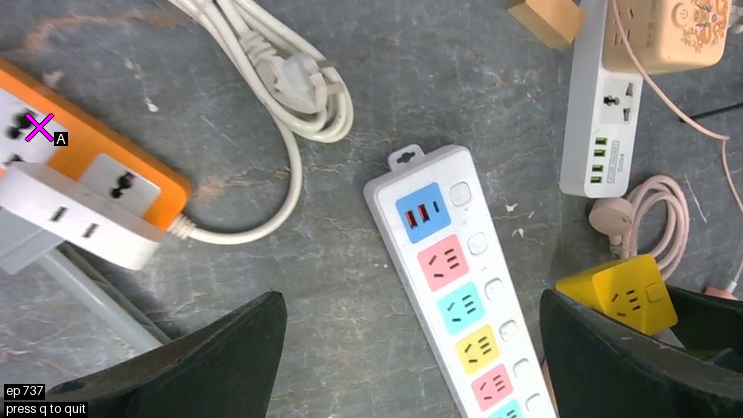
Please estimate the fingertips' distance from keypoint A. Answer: 21.2 centimeters
